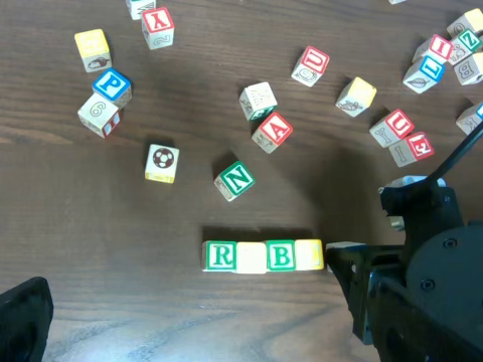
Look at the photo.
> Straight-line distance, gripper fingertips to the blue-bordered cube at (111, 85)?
That's about 29.5 cm.
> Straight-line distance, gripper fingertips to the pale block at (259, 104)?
That's about 29.9 cm.
